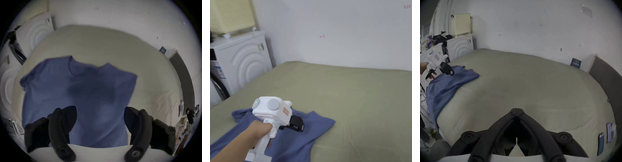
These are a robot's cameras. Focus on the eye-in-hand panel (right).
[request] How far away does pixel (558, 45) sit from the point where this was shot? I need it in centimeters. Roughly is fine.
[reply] 78 centimetres
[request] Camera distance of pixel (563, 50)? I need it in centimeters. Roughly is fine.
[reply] 79 centimetres
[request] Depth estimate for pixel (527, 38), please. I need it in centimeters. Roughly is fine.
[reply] 86 centimetres
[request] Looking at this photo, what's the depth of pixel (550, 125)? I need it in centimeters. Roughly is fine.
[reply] 22 centimetres
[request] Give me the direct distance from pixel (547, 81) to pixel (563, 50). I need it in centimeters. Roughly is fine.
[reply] 68 centimetres
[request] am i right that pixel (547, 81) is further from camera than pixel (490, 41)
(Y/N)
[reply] N
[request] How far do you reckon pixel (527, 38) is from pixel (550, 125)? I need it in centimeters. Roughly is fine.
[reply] 100 centimetres
